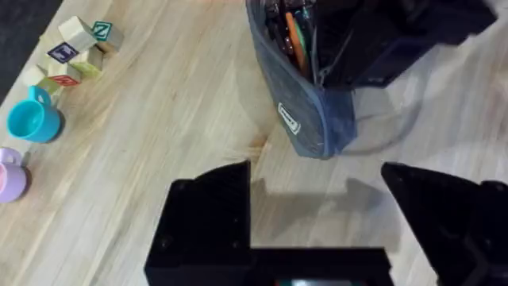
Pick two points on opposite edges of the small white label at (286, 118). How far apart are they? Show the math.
Physical size ≈ 3.6 cm
Opposite edges: (277, 108), (298, 131)
Size in pixels = sqrt((298 - 277)^2 + (131 - 108)^2) = 31 px
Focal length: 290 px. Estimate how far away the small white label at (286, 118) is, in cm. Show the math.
Depth = focal length * physical size / size in pixels = 290 * 3.6 / 31 = 33.7 cm
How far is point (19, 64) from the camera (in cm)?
157.5
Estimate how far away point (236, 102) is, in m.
0.390
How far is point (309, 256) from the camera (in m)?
0.105
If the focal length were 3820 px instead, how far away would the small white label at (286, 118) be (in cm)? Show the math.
Depth = focal length * physical size / size in pixels = 3820 * 3.6 / 31 = 443.6 cm
